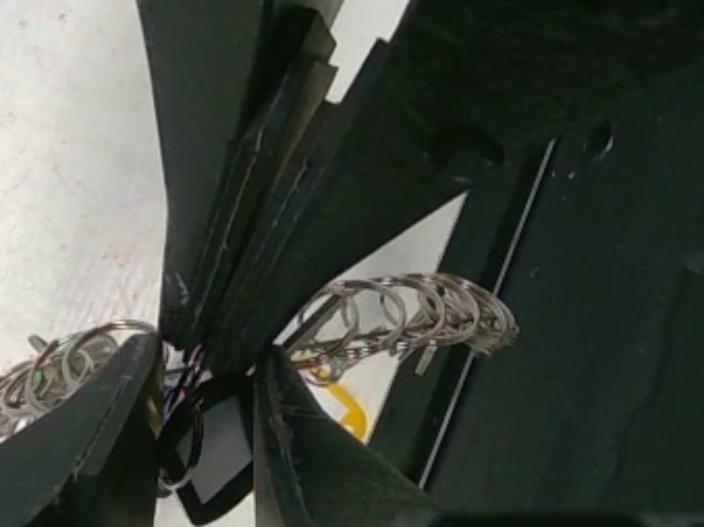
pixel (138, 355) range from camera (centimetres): 12.7
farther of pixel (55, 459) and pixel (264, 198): pixel (264, 198)
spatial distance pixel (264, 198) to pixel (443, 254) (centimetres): 24.7
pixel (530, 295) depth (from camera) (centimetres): 34.8
